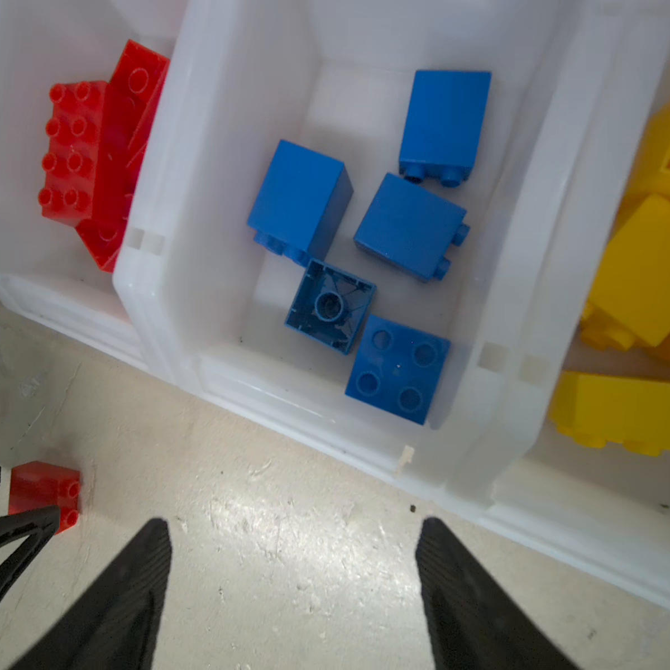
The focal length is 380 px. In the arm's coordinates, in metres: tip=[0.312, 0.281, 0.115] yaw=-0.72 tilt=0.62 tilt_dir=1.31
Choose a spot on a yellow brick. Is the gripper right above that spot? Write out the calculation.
Yellow brick: pixel (666, 259)
Spot straight below the gripper: (350, 454)
Offset right in the picture ≈ 0.114 m
Offset up in the picture ≈ 0.075 m
Picture right, in the arm's axes = (cos(yaw), sin(yaw)) = (cos(-0.72), sin(-0.72)) = (0.752, -0.659)
Picture up, in the arm's axes = (-sin(yaw), cos(yaw)) = (0.659, 0.752)
Move = offset right · picture right + offset up · picture up = 0.114 · (0.752, -0.659) + 0.075 · (0.659, 0.752) = (0.135, -0.019) m
Goal = tip + move = (0.312, 0.281) + (0.135, -0.019) = (0.447, 0.262) m
Length of the move = √(0.135² + (-0.019)²) = 0.136 m
Lined up (within 0.02 m)? 0.136 ≥ 0.02, so no
